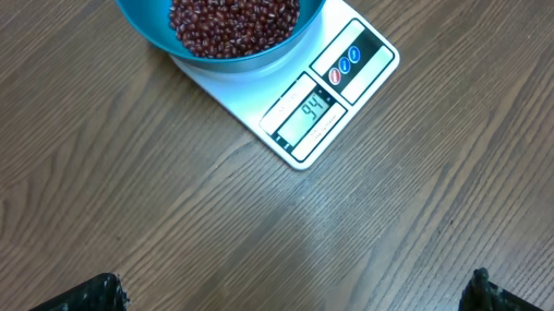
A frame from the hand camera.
I want to know how far the scale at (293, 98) is from the camera.
Estimated at 327 millimeters.

